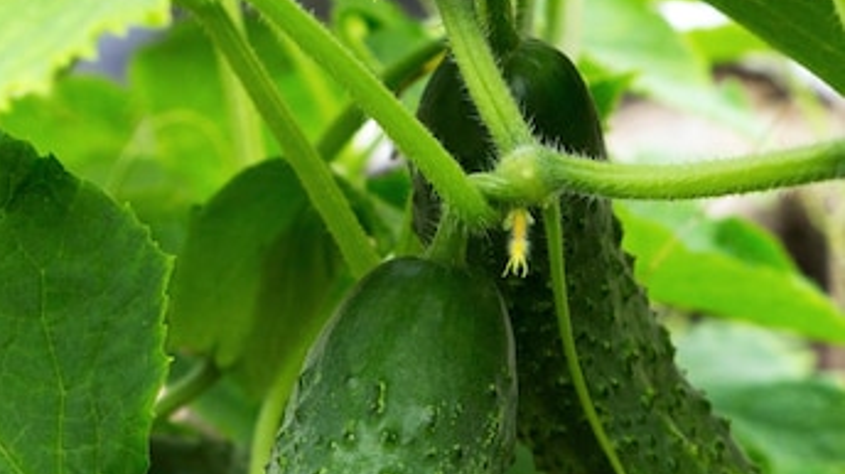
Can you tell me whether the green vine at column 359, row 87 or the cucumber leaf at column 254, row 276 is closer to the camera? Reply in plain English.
The green vine, by the look of it.

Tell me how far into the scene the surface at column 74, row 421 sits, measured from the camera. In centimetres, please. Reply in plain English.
Around 45 cm.

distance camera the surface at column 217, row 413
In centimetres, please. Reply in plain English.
About 62 cm from the camera.

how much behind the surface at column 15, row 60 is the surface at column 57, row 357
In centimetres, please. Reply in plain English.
Around 9 cm, I think.

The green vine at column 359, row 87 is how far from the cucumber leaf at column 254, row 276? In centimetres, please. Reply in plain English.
It comes to 15 cm.

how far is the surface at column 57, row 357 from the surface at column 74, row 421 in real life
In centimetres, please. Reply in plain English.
Just about 1 cm.

